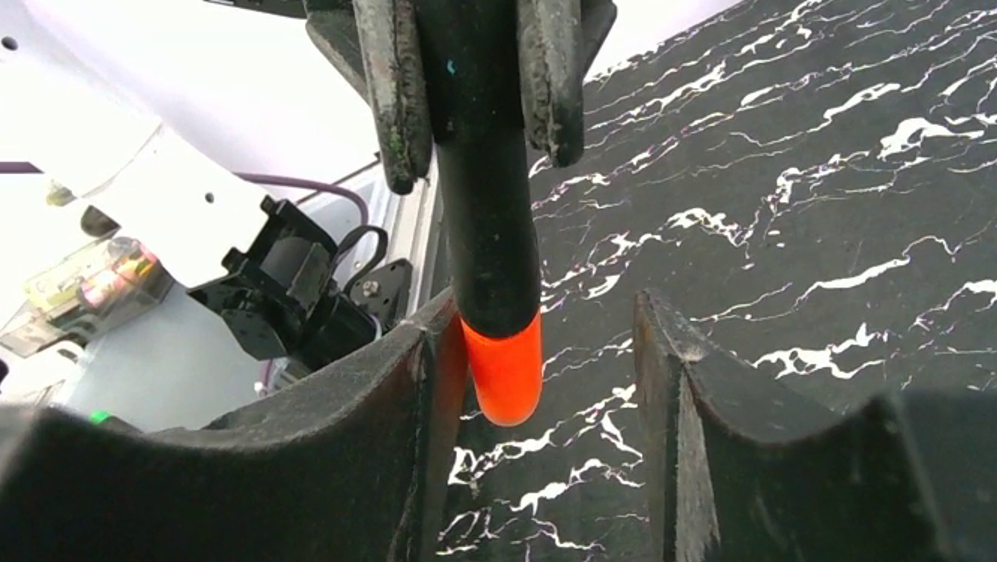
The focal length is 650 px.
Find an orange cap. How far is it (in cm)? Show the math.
Location: (505, 358)
Edge pixels: (471, 374), (541, 368)
Size in the image = sqrt((541 - 471)**2 + (374 - 368)**2) = 70 px
Real size ~ 1.3 cm
Distance = focal length * real size / size in the image = 650 * 1.3 / 70 = 12.1 cm
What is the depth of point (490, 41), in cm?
8.2
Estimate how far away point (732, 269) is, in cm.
40.3
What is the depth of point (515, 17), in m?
0.082
